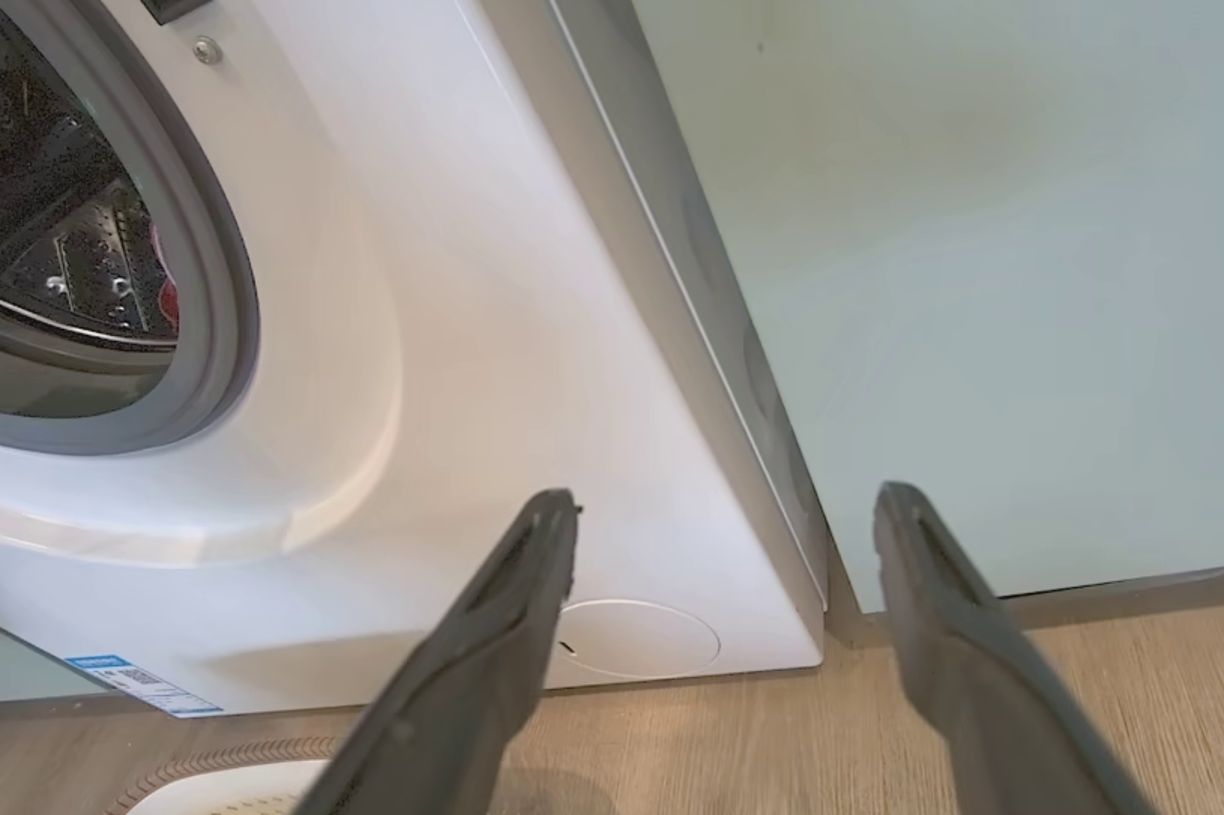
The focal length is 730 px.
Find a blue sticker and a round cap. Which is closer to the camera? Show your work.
Blue sticker: at (128, 682), depth ≈ 58.3 cm
Round cap: at (637, 635), depth ≈ 46.4 cm
Compare the depths: 46.4 < 58.3
Closer to the camera: round cap
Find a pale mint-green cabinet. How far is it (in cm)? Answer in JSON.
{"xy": [1185, 177], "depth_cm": 23.3}
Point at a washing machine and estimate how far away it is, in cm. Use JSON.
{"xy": [479, 300], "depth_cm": 27.7}
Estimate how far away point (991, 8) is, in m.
0.201
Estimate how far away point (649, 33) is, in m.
0.210
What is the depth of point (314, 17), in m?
0.206
